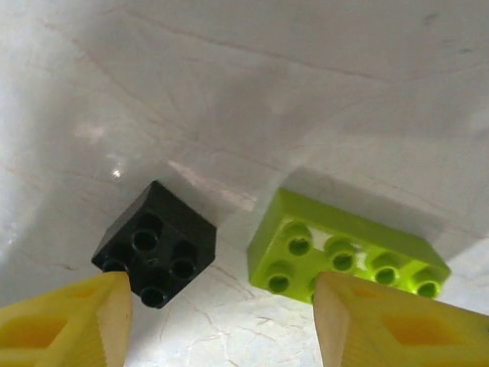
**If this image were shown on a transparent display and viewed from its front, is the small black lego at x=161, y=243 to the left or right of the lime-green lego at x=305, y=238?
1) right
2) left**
2

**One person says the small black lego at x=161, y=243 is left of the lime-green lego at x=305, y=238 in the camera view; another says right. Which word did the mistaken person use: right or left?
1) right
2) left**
1

